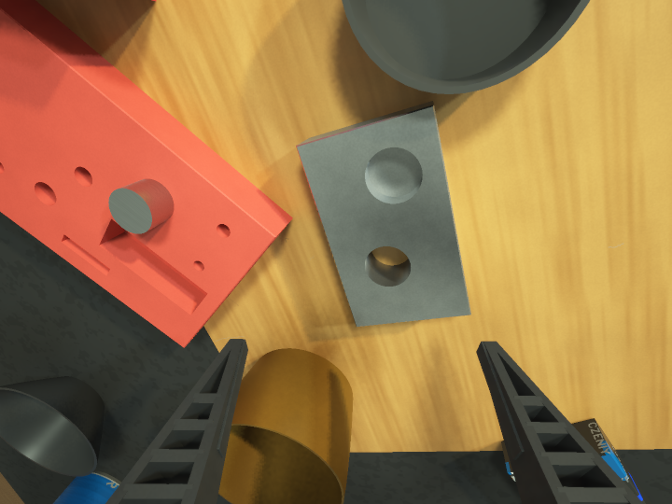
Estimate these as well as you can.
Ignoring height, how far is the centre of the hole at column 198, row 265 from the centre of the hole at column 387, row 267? 0.091 meters
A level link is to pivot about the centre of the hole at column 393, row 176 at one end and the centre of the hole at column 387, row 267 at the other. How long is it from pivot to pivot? 0.040 meters
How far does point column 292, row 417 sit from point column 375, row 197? 0.110 meters
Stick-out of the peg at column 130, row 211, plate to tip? 0.015 meters
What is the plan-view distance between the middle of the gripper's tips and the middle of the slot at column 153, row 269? 0.113 meters
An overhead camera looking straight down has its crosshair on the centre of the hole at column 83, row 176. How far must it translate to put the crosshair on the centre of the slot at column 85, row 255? 0.045 meters
